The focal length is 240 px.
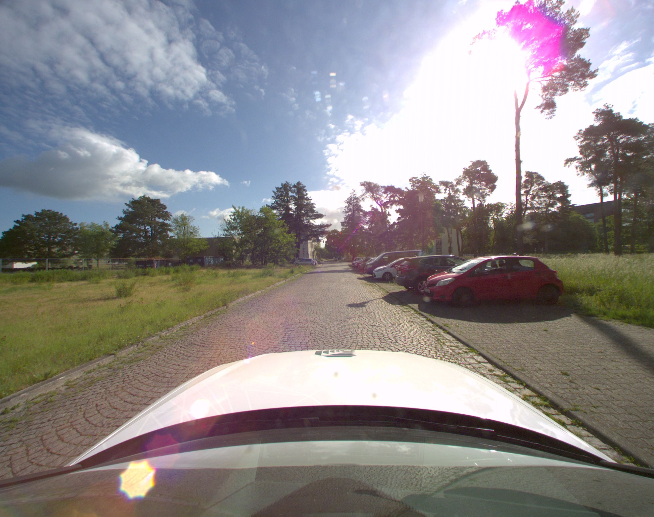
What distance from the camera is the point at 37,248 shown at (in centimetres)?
6215

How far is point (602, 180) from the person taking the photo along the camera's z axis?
3700 centimetres

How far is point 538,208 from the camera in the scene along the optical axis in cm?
5891

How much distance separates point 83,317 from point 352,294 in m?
8.17

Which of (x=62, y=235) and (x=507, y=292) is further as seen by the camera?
(x=62, y=235)

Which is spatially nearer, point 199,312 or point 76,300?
point 199,312

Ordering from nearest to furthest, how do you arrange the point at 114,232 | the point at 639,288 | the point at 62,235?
the point at 639,288, the point at 114,232, the point at 62,235

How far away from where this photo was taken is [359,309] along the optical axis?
23.2 feet

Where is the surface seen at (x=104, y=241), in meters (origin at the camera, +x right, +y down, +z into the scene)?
(-60.25, -4.07, 64.98)

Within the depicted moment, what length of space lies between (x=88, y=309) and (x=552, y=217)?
75.3 metres

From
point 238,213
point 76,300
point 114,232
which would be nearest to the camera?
point 76,300

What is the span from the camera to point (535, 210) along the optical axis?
5907 cm

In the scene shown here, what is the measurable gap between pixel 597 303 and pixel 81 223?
323 feet

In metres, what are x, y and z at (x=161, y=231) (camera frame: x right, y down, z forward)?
(-44.02, -6.57, 63.30)

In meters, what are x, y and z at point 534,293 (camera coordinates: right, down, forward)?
(6.03, 1.06, 7.28)

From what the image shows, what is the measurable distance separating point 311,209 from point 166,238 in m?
40.8

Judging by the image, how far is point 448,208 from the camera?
245ft

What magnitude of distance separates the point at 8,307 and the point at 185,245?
65.9 meters

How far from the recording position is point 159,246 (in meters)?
62.2

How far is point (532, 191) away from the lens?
61987 mm

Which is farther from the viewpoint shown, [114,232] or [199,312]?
[114,232]

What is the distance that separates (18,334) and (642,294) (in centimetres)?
1389

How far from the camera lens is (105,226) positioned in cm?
6598
